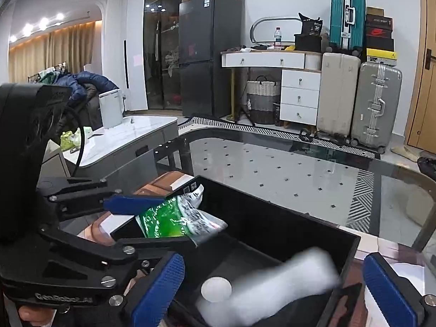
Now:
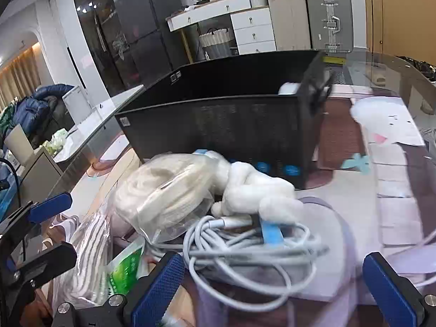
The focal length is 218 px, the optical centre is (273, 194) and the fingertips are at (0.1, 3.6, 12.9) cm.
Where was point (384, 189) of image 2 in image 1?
out of view
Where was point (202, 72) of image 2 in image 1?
[226, 201]
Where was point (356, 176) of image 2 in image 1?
out of view
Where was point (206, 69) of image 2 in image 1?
[231, 198]
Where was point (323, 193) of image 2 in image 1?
out of view
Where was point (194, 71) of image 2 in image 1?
[217, 195]
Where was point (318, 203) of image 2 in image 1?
out of view
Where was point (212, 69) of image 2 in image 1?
[236, 203]
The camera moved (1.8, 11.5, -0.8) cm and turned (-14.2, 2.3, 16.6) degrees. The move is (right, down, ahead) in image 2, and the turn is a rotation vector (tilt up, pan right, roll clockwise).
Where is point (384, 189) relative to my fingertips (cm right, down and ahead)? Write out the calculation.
Same point in image 1: out of view, so can't triangulate
Depth ≈ 15.1 cm
Right of the camera ≈ 8.5 cm
Down from the camera ≈ -0.4 cm
From the fingertips = (right, down, depth) - fingertips = (8.5, -0.4, 15.1) - (0.1, 3.6, 12.9) = (8.4, -4.0, 2.2) cm
Between the fingers? no
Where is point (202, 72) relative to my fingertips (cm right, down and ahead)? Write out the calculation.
Same point in image 1: (226, 201)
Lens distortion: too large to triangulate
Depth ≈ 22.2 cm
Right of the camera ≈ -8.6 cm
Down from the camera ≈ -14.6 cm
From the fingertips = (right, down, depth) - fingertips = (-8.6, -14.6, 22.2) - (0.1, 3.6, 12.9) = (-8.7, -18.2, 9.3) cm
Between the fingers? no
